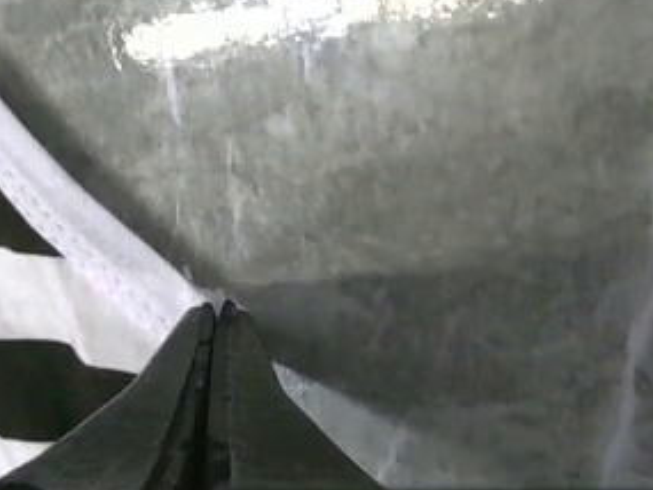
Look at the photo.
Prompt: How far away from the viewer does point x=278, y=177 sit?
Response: approximately 141 millimeters

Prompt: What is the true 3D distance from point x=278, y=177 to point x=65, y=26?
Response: approximately 46 millimeters

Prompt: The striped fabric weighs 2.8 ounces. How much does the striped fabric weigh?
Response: The striped fabric weighs 2.8 ounces.

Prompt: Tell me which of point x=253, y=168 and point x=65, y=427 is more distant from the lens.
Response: point x=65, y=427

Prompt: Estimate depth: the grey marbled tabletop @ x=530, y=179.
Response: approximately 126 millimeters

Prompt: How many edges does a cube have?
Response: Twelve

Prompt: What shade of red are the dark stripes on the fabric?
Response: They aren't red; they're black or very dark.

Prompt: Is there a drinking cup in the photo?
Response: No, there isn't.

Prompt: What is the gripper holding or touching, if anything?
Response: It seems to be at the edge of the striped fabric.

